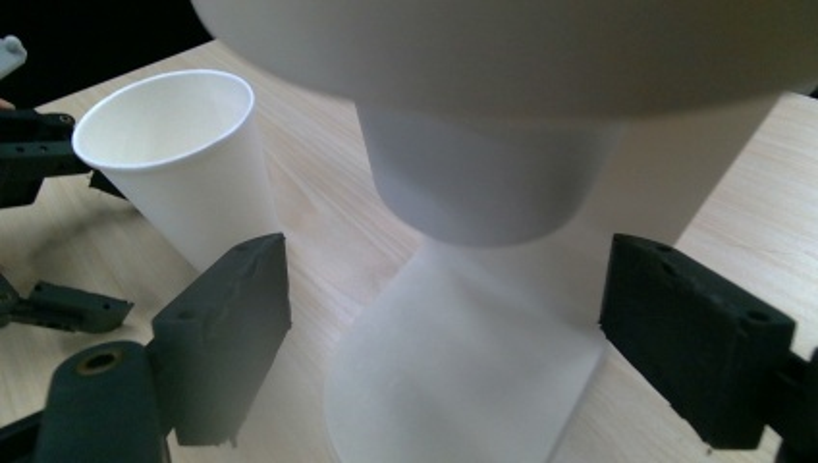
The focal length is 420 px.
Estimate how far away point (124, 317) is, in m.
0.209
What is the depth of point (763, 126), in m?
0.309
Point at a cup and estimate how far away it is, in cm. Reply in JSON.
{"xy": [166, 136], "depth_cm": 22.3}
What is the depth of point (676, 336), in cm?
7.6
